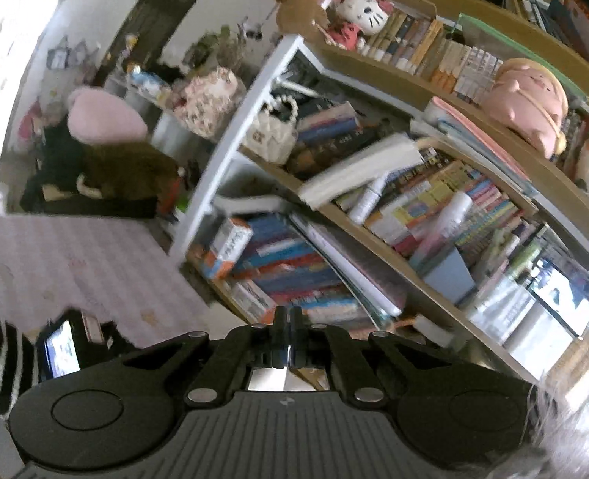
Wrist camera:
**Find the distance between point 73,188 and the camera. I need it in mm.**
594 millimetres

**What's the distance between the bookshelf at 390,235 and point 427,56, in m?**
0.398 metres

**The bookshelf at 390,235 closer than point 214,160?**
yes

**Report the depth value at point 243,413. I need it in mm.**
49 millimetres

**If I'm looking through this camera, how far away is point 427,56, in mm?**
466 millimetres

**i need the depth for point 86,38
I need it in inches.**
56.0 inches

